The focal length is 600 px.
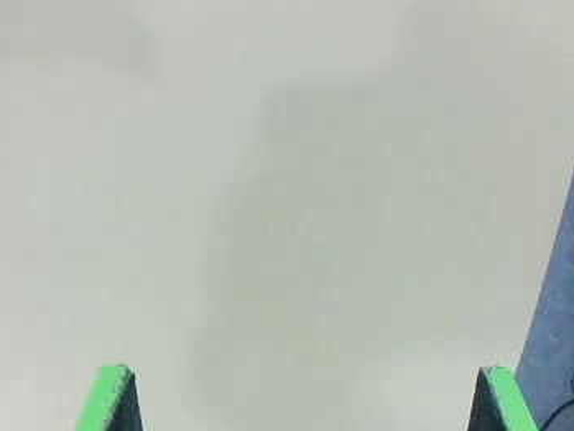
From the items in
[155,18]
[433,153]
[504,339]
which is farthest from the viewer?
[504,339]

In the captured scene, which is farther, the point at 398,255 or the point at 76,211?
the point at 398,255

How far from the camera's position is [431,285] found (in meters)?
0.351

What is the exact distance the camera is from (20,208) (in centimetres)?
31.0

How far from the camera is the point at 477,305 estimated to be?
1.174 feet

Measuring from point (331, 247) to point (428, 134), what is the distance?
0.088 metres

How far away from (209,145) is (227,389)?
0.143 meters

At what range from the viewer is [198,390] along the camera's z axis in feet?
1.109

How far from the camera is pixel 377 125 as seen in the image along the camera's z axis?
0.334 meters

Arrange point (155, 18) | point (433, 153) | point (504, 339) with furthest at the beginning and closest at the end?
1. point (504, 339)
2. point (433, 153)
3. point (155, 18)

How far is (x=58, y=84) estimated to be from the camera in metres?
0.305

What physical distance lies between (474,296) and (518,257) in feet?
0.129

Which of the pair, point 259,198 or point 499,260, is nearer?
point 259,198

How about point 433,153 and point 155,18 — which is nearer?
point 155,18

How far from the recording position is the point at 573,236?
137.0 cm

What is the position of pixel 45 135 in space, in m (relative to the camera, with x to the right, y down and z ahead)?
(-0.134, -0.045, 0.308)

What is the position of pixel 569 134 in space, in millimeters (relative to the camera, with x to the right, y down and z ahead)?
(183, -54, 352)

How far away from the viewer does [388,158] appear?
13.28 inches

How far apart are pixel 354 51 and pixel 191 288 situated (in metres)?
0.163

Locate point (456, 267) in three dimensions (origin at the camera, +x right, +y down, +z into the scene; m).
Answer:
(0.104, 0.032, 0.352)

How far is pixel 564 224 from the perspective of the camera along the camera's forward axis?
1.362m

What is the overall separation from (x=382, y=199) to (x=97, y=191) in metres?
0.162

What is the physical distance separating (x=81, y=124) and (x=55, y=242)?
68 millimetres
